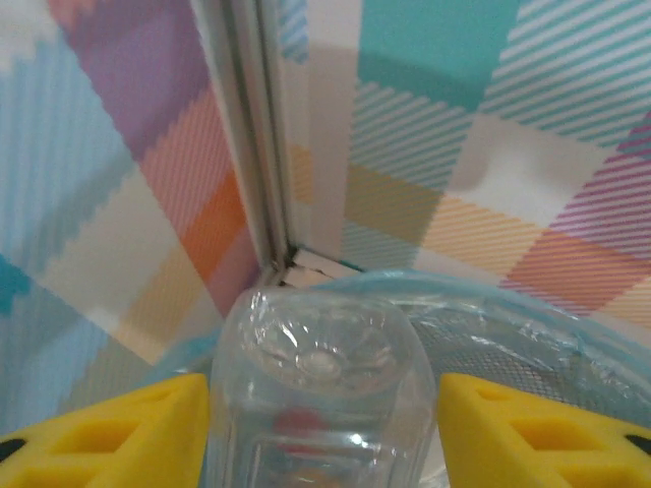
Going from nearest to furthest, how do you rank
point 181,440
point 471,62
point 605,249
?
point 181,440, point 471,62, point 605,249

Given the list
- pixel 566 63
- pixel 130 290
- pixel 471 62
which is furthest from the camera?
pixel 130 290

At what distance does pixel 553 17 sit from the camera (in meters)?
0.206

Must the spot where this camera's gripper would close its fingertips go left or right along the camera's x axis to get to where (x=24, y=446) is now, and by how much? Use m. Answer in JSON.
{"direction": "left", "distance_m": 0.046}

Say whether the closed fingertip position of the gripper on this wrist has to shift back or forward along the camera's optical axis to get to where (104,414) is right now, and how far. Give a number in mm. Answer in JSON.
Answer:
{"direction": "back", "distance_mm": 22}

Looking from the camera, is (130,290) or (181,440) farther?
(130,290)

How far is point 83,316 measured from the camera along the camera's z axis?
251mm

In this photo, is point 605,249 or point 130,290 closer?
point 130,290

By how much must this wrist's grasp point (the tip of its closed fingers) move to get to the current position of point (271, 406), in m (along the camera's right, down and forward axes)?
(-0.014, 0.009, 0.018)

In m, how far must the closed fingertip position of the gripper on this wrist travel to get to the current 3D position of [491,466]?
0.039

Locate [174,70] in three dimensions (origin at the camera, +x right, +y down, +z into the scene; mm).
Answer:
(-91, -109, 248)

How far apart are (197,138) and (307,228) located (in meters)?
0.206

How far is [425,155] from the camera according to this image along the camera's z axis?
1.037 feet

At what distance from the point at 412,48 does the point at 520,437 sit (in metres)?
0.244

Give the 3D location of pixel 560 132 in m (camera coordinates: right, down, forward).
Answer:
(0.155, -0.072, 0.254)

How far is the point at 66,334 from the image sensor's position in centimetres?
24.2

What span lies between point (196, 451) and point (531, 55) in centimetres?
25.4

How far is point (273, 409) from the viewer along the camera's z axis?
0.110 m

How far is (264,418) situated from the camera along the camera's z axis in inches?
4.32

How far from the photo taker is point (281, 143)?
1.206 ft

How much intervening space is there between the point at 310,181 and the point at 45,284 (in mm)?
252

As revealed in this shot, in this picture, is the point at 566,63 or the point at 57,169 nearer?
the point at 57,169

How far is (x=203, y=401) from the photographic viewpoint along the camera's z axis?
90 millimetres

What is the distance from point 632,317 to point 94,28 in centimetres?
46.6

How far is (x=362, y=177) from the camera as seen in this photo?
368 mm

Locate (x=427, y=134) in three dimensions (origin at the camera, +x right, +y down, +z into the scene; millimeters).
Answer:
(81, -83, 300)

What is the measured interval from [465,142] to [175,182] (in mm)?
214
